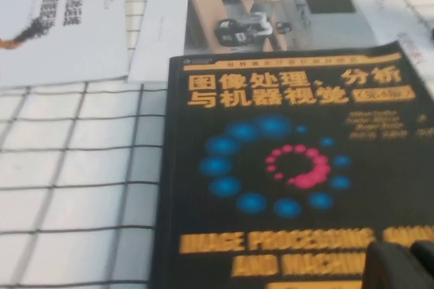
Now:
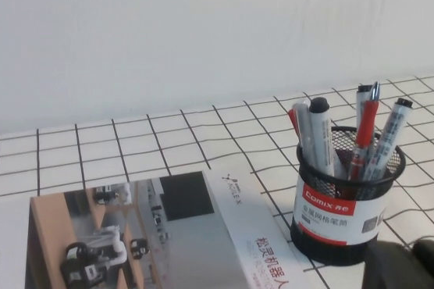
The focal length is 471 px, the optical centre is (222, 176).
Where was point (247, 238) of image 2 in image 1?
[388, 31]
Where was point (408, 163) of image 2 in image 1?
out of view
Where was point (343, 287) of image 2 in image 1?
out of view
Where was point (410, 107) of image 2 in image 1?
out of view
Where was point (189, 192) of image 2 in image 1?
out of view
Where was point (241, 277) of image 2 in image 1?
hidden
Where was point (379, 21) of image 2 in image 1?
out of view
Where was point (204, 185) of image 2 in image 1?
out of view
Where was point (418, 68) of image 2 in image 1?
out of view
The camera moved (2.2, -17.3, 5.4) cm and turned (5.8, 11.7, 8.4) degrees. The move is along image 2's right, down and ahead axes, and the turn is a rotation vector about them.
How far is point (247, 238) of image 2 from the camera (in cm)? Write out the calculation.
In image 1: (388, 31)
Lens distortion: small
Without the rotation = (388, 31) rotated by (-5.8, -11.7, -8.4) degrees = (266, 73)
Disparity in y = 73 − 238 = -165 px
Pixels from centre = 73 − 176 = -103 px
Depth = (focal length × move down − pixels from centre × move ahead) ÷ disparity = (471 × (-17.3) − (-103) × 5.4) ÷ (-165) = (-8148.3 − (-556.2)) ÷ (-165) = -7592.1 ÷ (-165) = 46.0 cm
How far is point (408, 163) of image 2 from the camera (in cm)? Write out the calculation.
In image 1: out of view, so can't triangulate
Estimated depth ≈ 57.9 cm
